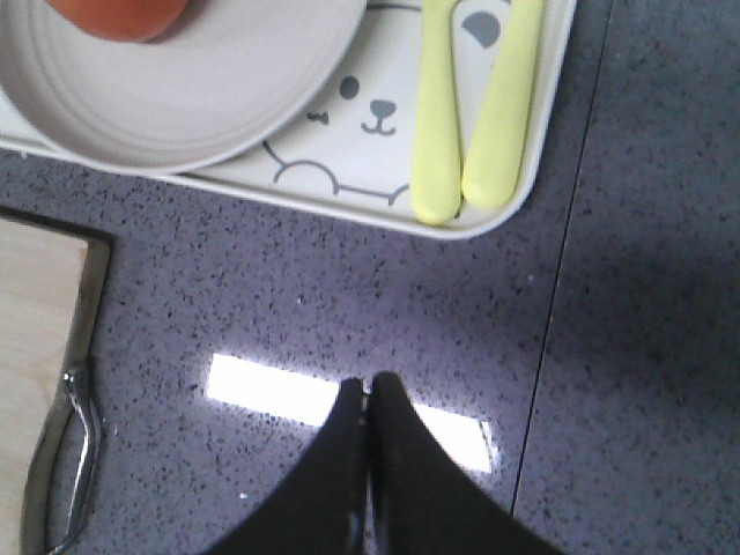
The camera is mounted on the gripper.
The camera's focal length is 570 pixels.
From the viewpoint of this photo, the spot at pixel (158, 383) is 10.9 in away.
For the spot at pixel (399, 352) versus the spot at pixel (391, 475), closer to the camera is the spot at pixel (391, 475).
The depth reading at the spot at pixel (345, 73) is 10.3 in.
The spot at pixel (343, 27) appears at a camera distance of 10.1 in.
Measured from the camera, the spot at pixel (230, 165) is 10.7 in away.
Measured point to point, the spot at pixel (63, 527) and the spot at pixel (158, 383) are 3.4 in apart.
